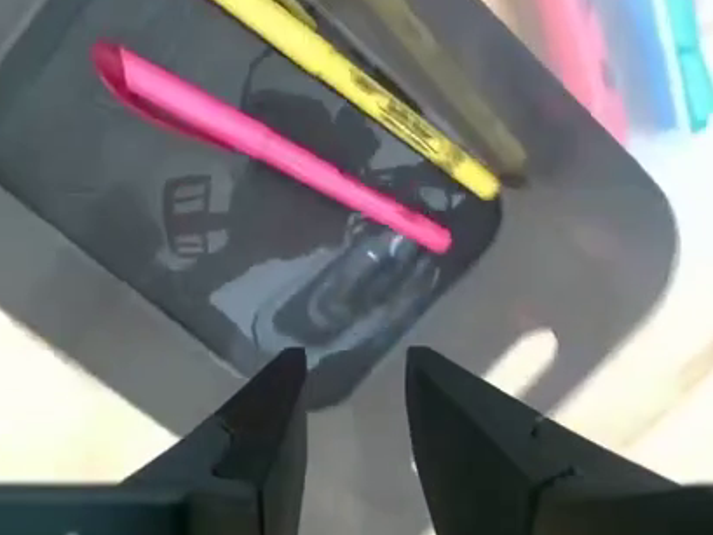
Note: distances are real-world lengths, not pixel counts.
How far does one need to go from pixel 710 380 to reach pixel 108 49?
271mm

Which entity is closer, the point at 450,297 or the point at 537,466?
the point at 537,466

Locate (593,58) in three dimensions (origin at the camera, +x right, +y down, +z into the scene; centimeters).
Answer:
(8.1, -7.2, 20.2)

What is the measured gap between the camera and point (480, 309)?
228mm

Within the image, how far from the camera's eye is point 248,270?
0.212 meters

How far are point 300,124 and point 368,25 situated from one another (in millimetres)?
41

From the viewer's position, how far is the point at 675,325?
0.793 ft

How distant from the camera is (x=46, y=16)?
182 millimetres

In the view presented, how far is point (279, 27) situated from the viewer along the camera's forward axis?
0.180 metres

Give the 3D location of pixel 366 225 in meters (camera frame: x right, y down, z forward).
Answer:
(0.003, -0.016, 0.214)

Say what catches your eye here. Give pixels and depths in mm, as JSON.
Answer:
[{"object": "pink marker", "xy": [269, 143], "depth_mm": 190}]

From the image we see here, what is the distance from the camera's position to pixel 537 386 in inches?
9.45

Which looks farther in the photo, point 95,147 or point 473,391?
point 95,147

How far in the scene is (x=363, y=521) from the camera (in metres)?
0.240

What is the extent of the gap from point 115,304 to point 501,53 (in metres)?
0.167

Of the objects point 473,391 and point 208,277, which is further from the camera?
point 208,277

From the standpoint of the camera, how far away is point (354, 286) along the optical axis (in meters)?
0.219

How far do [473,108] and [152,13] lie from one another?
0.116m
